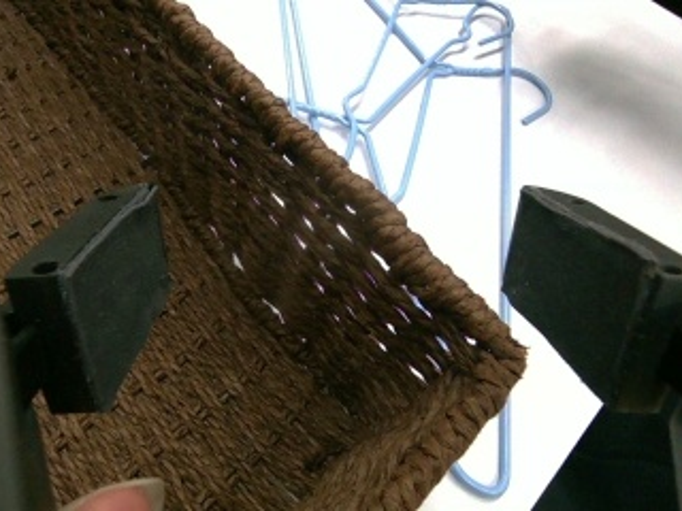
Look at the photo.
Operator: Which is the far one, pixel (282,203) or pixel (244,339)? Answer in a sentence.
Robot: Pixel (244,339) is farther.
Operator: Give me the depth of pixel (286,62). Tell me briefly.
Robot: Around 32.9cm.
Operator: Tell me the distance between pixel (88,380) and pixel (572,118). Tell me briefly.
Robot: roughly 39.5cm
Operator: Pixel (572,118) is how far from the camera? Tell me briefly.
Robot: Close to 37.3cm.
